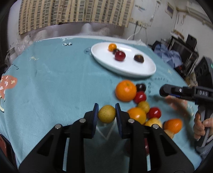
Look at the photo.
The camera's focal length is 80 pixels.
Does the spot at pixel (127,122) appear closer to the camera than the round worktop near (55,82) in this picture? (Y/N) Y
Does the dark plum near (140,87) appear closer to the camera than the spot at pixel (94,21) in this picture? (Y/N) Y
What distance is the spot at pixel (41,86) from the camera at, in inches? It's 5.9 in away.
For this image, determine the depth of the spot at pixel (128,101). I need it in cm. 17.4 cm from the camera.
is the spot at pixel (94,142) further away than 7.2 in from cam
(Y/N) N
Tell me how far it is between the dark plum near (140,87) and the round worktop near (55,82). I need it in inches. About 8.2 in.
